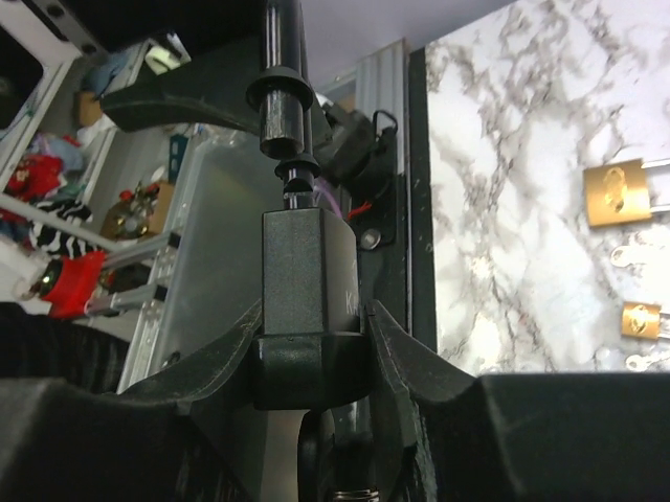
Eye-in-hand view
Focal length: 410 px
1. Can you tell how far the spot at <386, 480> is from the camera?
Its depth is about 3.4 inches.
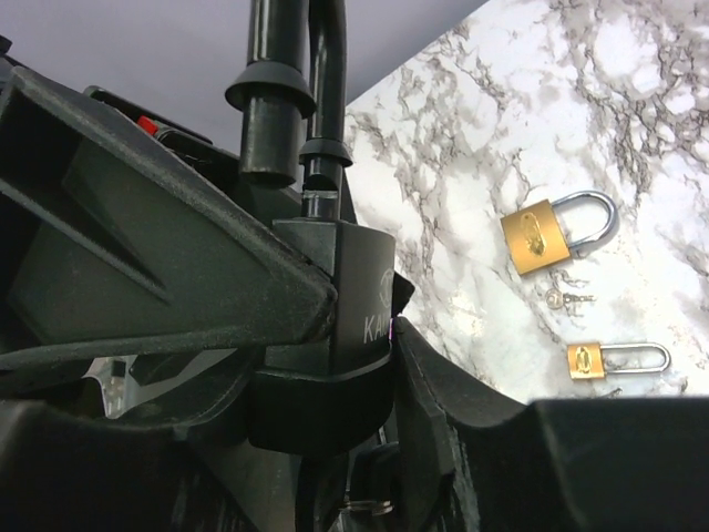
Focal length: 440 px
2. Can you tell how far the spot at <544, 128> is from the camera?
Its depth is about 18.6 inches.
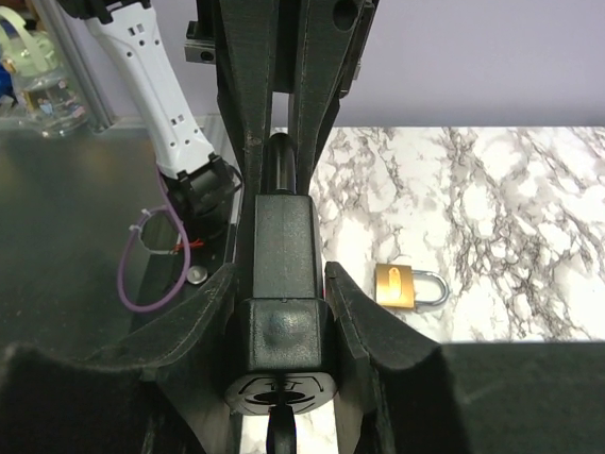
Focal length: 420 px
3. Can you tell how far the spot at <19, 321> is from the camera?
Its depth is about 22.3 inches.
